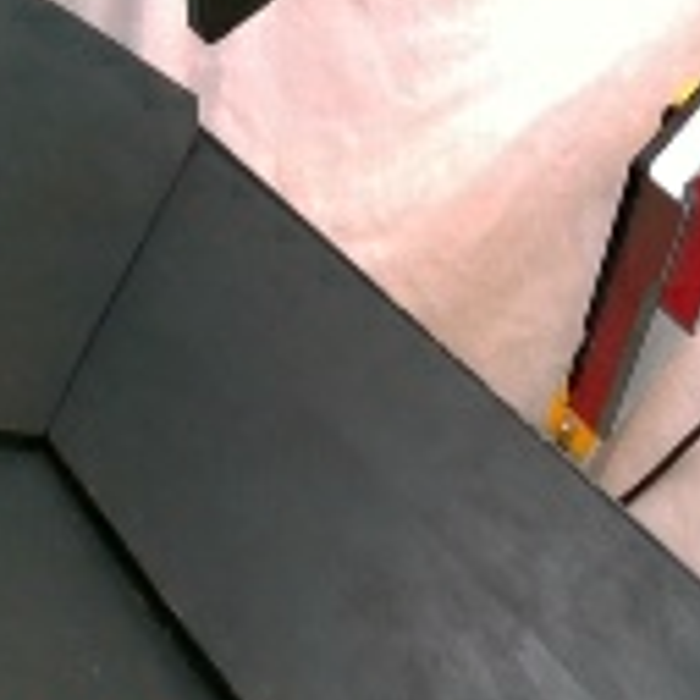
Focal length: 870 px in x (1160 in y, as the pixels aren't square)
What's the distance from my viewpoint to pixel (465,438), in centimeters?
Approximately 48.2 centimeters
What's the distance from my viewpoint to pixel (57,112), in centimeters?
Approximately 51.5 centimeters
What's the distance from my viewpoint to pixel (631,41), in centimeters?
Approximately 58.5 centimeters
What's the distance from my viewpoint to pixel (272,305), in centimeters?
Approximately 53.2 centimeters
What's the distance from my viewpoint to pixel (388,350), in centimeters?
Approximately 51.6 centimeters
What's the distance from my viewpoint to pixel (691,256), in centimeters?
Approximately 10.8 centimeters
